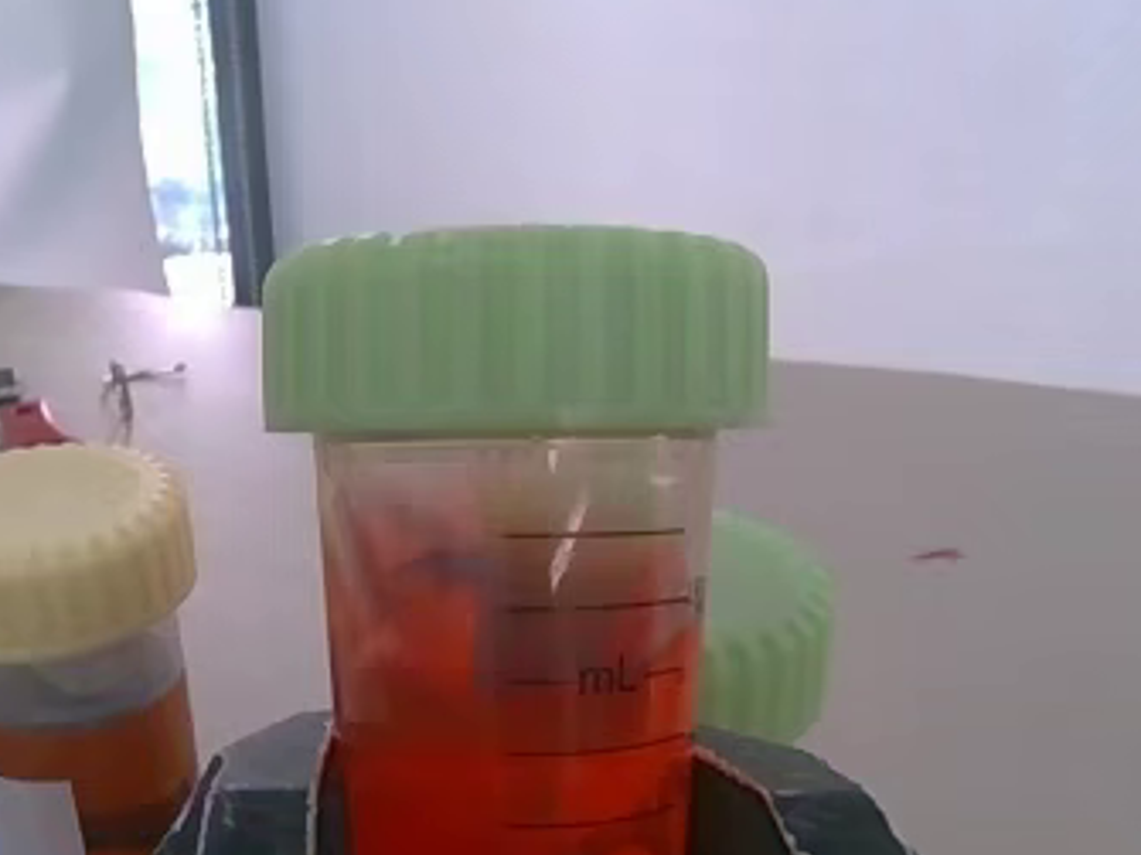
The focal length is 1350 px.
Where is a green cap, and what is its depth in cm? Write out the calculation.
Location: (485, 332)
Edge pixels: (263, 330), (768, 330)
Span in the image = 768 - 263 = 505 px
True span ≈ 3.1 cm
Depth = focal length · true span / span in the image = 1350 · 3.1 / 505 = 8.3 cm
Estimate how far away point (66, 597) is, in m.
0.14
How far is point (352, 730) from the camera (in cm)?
8.8
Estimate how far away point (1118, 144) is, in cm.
70.2
